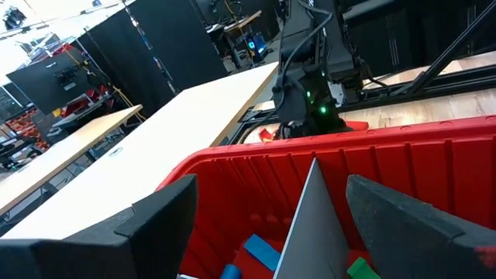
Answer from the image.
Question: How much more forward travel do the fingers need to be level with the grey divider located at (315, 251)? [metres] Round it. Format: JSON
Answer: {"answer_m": 0.11}

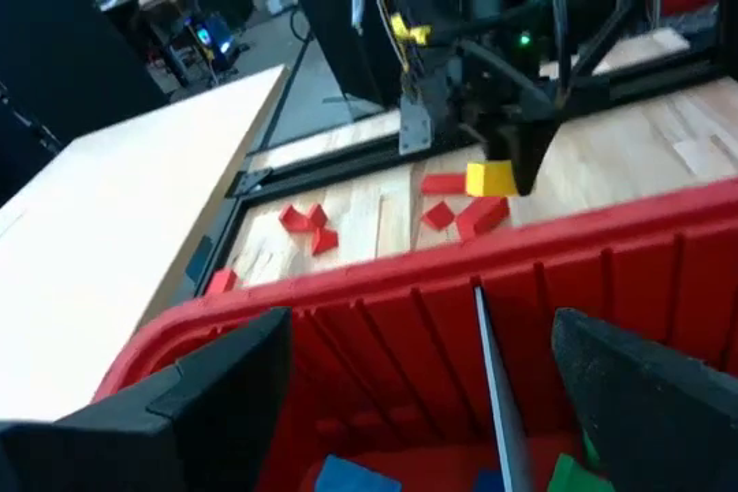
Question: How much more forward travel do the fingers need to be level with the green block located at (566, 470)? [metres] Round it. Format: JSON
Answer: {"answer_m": 0.14}

